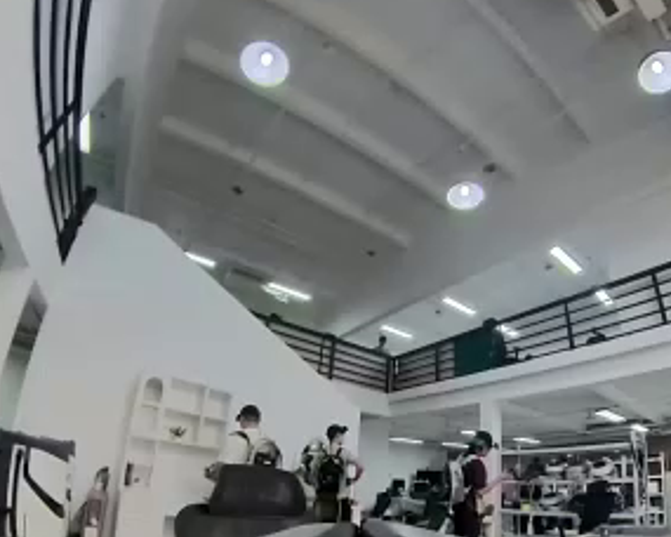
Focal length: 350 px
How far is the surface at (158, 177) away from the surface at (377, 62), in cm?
442.8 cm or so.
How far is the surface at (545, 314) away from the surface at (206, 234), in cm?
681.2 cm or so.
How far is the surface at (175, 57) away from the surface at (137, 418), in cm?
490.1 cm or so.
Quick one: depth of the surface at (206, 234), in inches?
303.2 in from the camera.
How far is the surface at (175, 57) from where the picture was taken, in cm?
That's 487.7 cm.
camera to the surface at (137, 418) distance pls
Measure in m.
That's 3.182 m.
